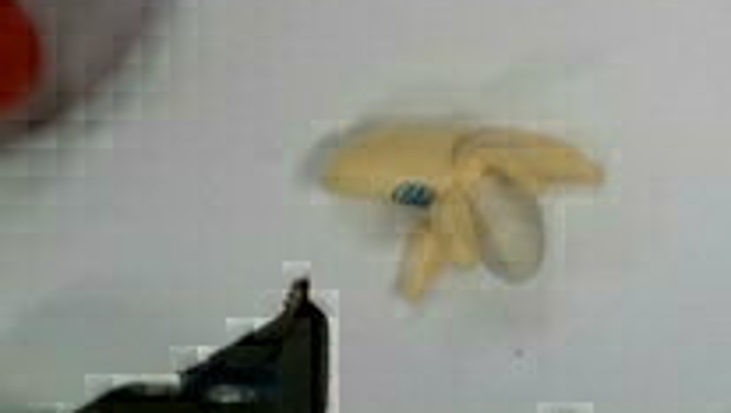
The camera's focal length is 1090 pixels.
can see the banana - yes
